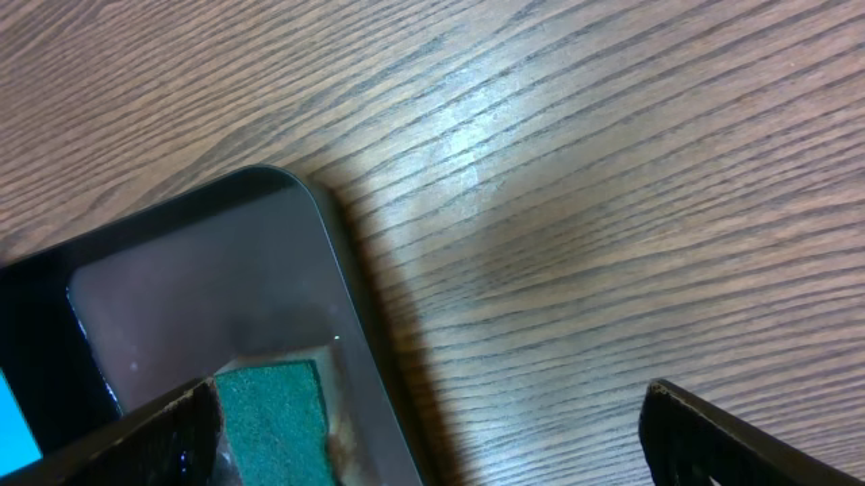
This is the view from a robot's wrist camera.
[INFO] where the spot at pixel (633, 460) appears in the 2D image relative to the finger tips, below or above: Below.
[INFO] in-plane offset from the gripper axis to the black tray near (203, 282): Left by 12.0 centimetres, then down by 4.5 centimetres.
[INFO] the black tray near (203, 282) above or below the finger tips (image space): Above.
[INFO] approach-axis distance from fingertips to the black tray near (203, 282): 12.9 centimetres.
